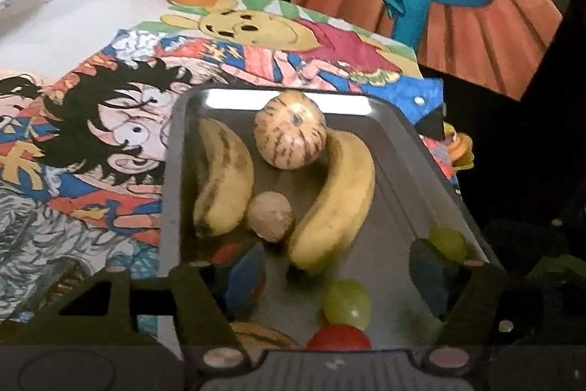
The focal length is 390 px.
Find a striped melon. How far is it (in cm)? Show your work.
Location: (289, 131)
Edges: (269, 100), (310, 163)
Size in pixels = √((310 - 269)² + (163 - 100)²) = 75 px
Real size ≈ 5.1 cm
Depth = focal length · real size / size in pixels = 390 · 5.1 / 75 = 26.5 cm
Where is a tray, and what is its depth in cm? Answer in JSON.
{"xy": [395, 167], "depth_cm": 31.1}
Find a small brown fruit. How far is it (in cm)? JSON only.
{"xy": [271, 216], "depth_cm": 21.2}
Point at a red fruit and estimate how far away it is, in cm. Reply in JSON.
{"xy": [339, 338], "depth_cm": 15.5}
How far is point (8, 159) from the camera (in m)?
0.190
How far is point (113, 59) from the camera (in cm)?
33.8
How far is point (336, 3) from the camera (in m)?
0.794
